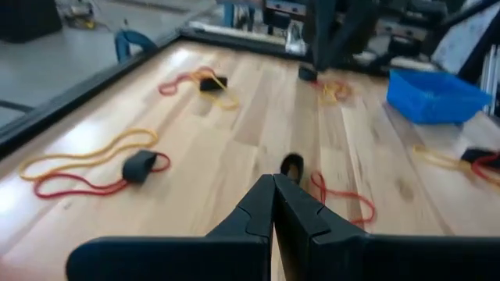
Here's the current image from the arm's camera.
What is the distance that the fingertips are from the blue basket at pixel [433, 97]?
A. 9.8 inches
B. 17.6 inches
B
